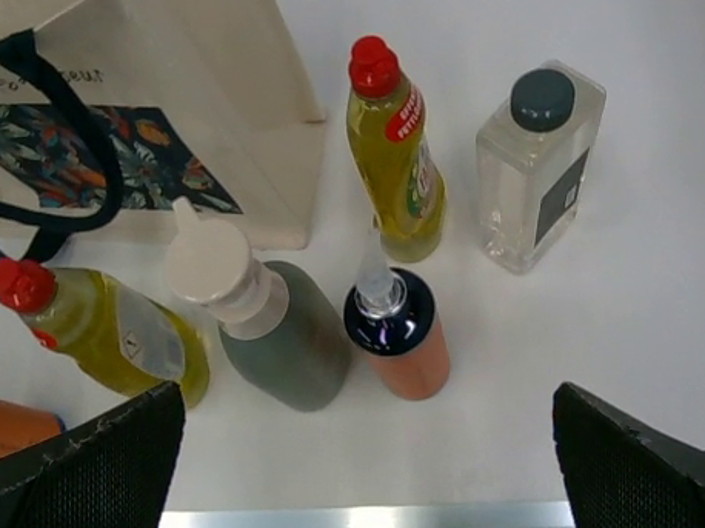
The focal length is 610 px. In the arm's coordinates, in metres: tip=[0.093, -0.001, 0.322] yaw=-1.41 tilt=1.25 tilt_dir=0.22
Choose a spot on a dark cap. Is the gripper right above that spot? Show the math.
Dark cap: pixel (542, 96)
Spot straight below the gripper: (449, 487)
Error right in the picture ≈ 0.071 m
Error up in the picture ≈ 0.194 m
Picture right, in the arm's axes = (cos(yaw), sin(yaw)) = (cos(-1.41), sin(-1.41)) = (0.160, -0.987)
Picture up, in the arm's axes = (-sin(yaw), cos(yaw)) = (0.987, 0.160)
Move = error right * picture right + error up * picture up = 0.071 * (0.160, -0.987) + 0.194 * (0.987, 0.160) = (0.203, -0.039) m
Goal = tip + move = (0.093, -0.001) + (0.203, -0.039) = (0.296, -0.040) m
Distance to move = sqrt(0.203^2 + (-0.039)^2) = 0.207 m
Lined up (within 0.02 m)? 0.207 >= 0.02, so no
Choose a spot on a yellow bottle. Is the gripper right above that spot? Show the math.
Yellow bottle: pixel (128, 342)
Spot straight below the gripper: (449, 487)
Error right in the picture ≈ -0.204 m
Error up in the picture ≈ 0.087 m
Picture right, in the arm's axes = (cos(yaw), sin(yaw)) = (cos(-1.41), sin(-1.41)) = (0.160, -0.987)
Picture up, in the arm's axes = (-sin(yaw), cos(yaw)) = (0.987, 0.160)
Move = error right * picture right + error up * picture up = -0.204 * (0.160, -0.987) + 0.087 * (0.987, 0.160) = (0.053, 0.215) m
Goal = tip + move = (0.093, -0.001) + (0.053, 0.215) = (0.146, 0.214) m
Distance to move = sqrt(0.053^2 + 0.215^2) = 0.221 m
Lined up (within 0.02 m)? 0.221 >= 0.02, so no
